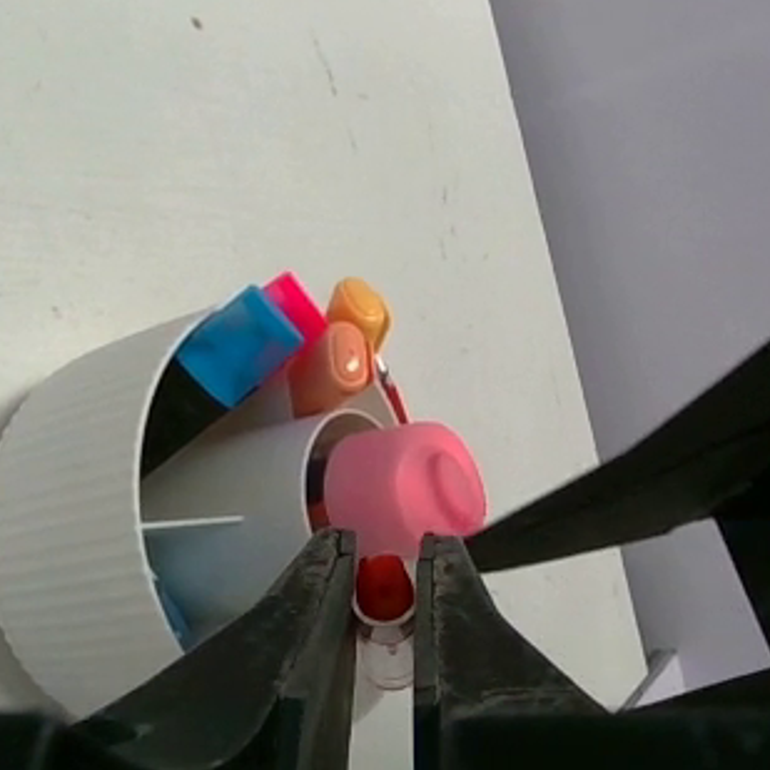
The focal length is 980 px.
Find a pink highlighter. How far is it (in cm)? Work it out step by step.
Position in the image: (402, 484)
Endpoints: (325, 505), (480, 479)
Apparent span = √((480 - 325)² + (505 - 479)²) = 157 px
Real span ≈ 4.8 cm
Distance from the camera = focal length · real span / apparent span = 980 · 4.8 / 157 = 30.0 cm
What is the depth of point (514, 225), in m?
0.766
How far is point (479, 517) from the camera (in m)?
0.303
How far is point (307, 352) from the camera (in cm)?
31.6
